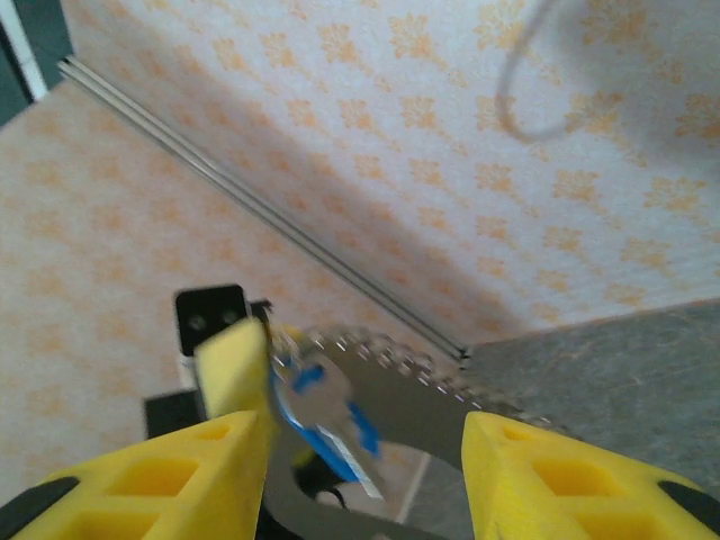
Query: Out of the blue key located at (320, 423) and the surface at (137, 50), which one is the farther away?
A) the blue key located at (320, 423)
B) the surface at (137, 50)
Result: B)
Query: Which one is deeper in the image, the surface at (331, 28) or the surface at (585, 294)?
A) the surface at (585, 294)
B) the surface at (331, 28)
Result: A)
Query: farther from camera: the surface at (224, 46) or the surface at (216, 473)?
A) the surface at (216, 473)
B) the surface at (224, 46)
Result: B)
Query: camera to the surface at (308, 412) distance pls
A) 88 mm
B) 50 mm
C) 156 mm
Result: C)
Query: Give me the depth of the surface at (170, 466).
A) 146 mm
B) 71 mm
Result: B)
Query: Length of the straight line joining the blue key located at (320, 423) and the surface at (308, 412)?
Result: 6 mm.
